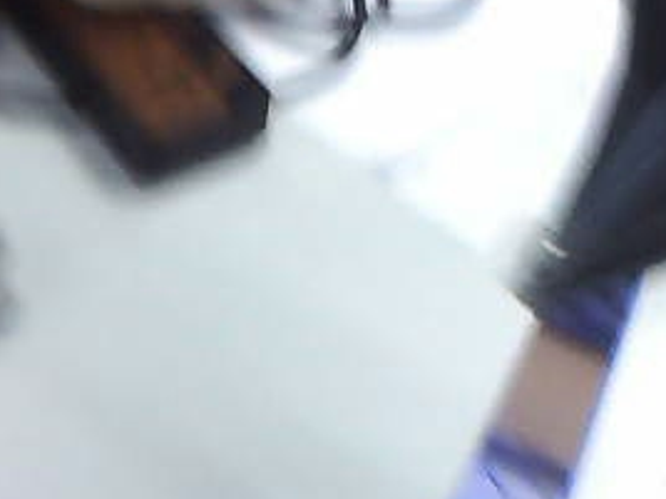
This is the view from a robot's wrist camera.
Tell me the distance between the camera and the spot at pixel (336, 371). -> 48.7 centimetres
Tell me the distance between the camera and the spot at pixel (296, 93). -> 58.2 centimetres
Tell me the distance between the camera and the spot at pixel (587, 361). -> 51.6 centimetres
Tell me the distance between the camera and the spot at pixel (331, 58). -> 60.1 centimetres
